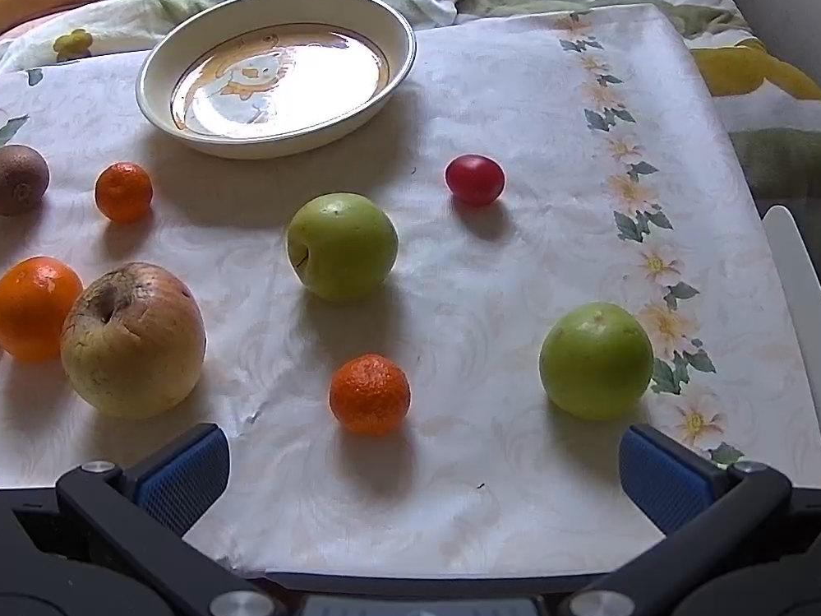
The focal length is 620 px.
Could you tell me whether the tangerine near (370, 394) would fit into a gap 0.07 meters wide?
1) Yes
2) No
1)
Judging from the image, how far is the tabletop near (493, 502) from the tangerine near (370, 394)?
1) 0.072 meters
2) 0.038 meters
1)
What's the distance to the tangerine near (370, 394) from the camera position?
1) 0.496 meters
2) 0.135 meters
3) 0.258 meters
3)
